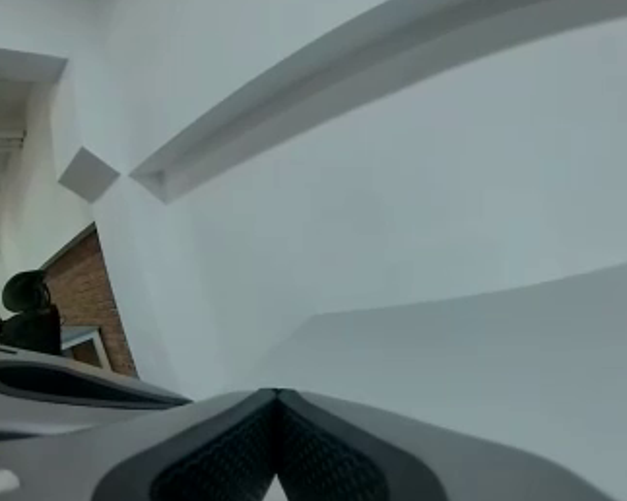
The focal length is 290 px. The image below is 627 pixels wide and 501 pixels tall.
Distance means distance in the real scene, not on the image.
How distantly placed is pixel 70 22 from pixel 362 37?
1.435 m

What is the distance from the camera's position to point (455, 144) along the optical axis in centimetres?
68.7

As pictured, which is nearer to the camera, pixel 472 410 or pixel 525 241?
pixel 472 410

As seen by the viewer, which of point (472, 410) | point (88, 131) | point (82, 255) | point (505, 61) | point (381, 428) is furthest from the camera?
point (82, 255)

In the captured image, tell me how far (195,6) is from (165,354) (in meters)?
1.357

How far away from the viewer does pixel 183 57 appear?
843 mm

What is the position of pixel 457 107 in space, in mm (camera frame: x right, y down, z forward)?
(370, -358, 667)

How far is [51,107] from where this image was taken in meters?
1.077

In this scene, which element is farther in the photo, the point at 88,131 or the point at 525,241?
the point at 88,131

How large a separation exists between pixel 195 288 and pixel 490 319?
110.6cm

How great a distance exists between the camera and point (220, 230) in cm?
109.1

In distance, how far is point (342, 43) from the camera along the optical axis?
66.4 centimetres

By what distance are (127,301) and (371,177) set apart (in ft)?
3.919

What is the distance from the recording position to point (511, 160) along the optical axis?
2.077ft

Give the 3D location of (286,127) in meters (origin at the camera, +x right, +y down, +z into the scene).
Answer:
(-0.083, -0.395, 0.887)

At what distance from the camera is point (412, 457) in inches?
2.41

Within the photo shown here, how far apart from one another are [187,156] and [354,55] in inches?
29.72

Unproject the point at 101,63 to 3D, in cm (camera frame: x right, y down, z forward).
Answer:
(-97.6, -88.4, 102.1)

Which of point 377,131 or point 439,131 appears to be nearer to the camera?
point 439,131

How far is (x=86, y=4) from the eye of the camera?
0.974m

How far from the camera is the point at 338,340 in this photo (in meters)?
0.689

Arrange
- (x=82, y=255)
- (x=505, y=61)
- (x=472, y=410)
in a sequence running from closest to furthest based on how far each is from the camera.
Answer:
(x=472, y=410), (x=505, y=61), (x=82, y=255)

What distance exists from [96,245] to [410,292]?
1.886 m
